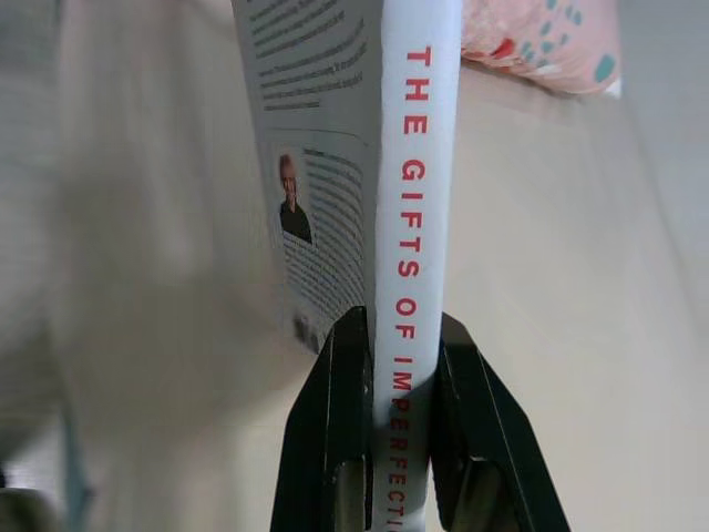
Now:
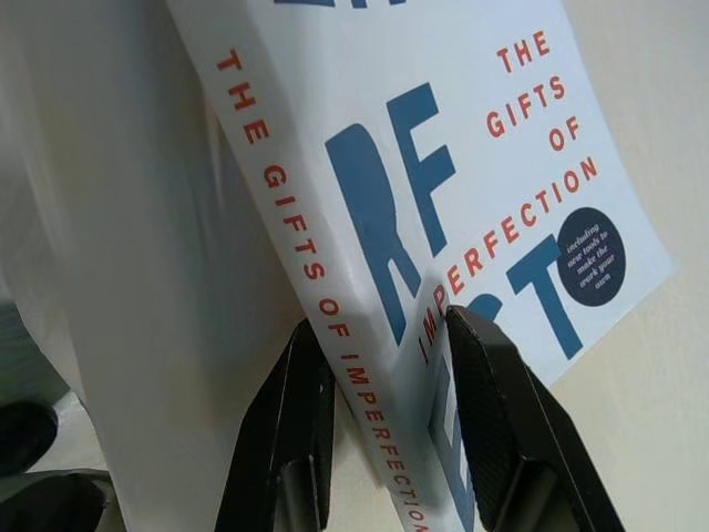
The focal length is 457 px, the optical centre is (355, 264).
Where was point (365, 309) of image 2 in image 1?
moved
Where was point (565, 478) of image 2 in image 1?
on the gripper
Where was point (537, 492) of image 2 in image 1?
on the gripper
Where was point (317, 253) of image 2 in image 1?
moved
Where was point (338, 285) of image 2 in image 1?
moved
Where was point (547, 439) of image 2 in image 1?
on the gripper
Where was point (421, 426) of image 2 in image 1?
on the gripper
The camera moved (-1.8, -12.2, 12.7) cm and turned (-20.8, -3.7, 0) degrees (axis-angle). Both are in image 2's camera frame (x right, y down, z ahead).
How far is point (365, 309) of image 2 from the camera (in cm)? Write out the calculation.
In image 1: it moved, so can't triangulate
Depth ≈ 7.7 cm
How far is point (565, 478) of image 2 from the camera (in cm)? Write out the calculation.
In image 1: it moves with the camera, so can't triangulate
Depth ≈ 6.4 cm
